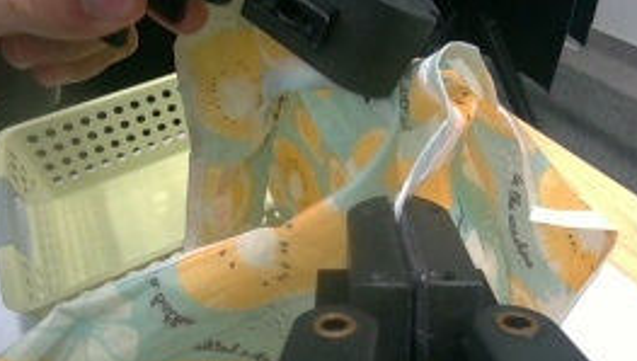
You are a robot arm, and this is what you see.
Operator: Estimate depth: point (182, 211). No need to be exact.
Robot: 0.48 metres
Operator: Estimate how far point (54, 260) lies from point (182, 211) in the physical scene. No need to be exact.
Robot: 0.11 metres
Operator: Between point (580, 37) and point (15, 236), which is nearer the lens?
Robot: point (15, 236)
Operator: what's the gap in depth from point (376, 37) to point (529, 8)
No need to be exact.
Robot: 1.29 metres
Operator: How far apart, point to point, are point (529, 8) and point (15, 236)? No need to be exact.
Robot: 1.38 metres
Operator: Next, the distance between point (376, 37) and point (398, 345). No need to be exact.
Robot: 0.06 metres
